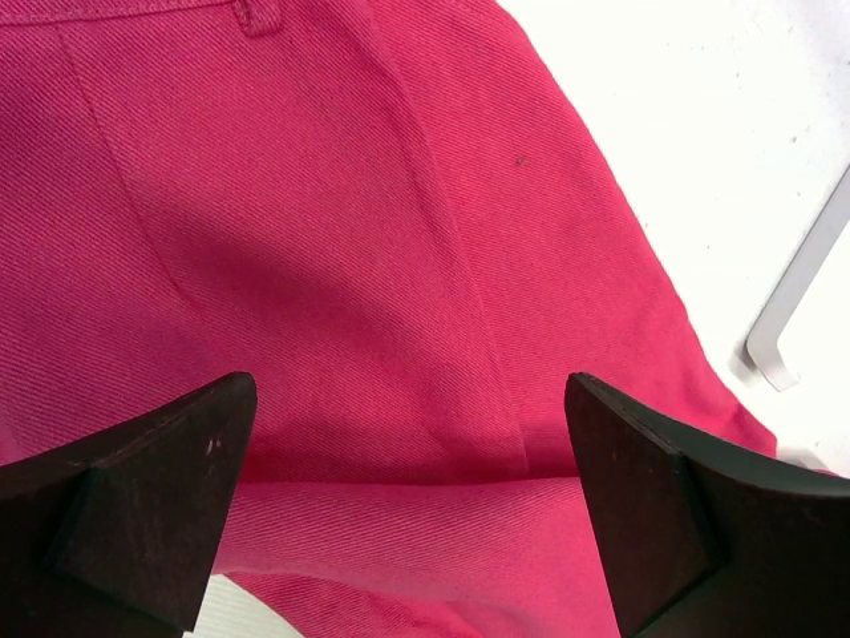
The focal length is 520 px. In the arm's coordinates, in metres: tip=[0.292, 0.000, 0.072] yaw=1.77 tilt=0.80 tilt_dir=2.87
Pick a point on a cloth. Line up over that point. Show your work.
Cloth: pixel (345, 266)
Spot straight below the gripper: (344, 337)
Offset right in the picture ≈ 0.002 m
Offset up in the picture ≈ 0.028 m
Picture right, in the arm's axes = (cos(yaw), sin(yaw)) = (cos(1.77), sin(1.77)) = (-0.198, 0.980)
Picture up, in the arm's axes = (-sin(yaw), cos(yaw)) = (-0.980, -0.198)
Move = offset right · picture right + offset up · picture up = 0.002 · (-0.198, 0.980) + 0.028 · (-0.980, -0.198) = (-0.028, -0.004) m
New position = tip + move = (0.292, 0.000) + (-0.028, -0.004) = (0.264, -0.004) m
Length of the move = √((-0.028)² + (-0.004)²) = 0.028 m
Lined up already (within 0.02 m)? 0.028 ≥ 0.02, so no
